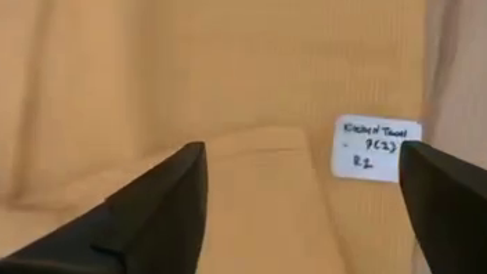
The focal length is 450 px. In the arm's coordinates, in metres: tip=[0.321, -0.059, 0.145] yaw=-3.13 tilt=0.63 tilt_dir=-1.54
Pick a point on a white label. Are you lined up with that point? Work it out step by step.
White label: pixel (377, 148)
Spot straight below the gripper: (282, 196)
Error right in the image ≈ 0.054 m
Error up in the image ≈ 0.026 m
Image right, in the arm's axes = (cos(yaw), sin(yaw)) = (cos(-3.13), sin(-3.13)) = (-1.000, -0.012)
Image up, in the arm's axes = (-sin(yaw), cos(yaw)) = (0.012, -1.000)
Move = error right · image right + error up · image up = 0.054 · (-1.000, -0.012) + 0.026 · (0.012, -1.000) = (-0.054, -0.027) m
Goal = tip + move = (0.321, -0.059) + (-0.054, -0.027) = (0.267, -0.086) m
Length of the move = √((-0.054)² + (-0.027)²) = 0.060 m
Lined up (within 0.02 m)? 0.060 ≥ 0.02, so no
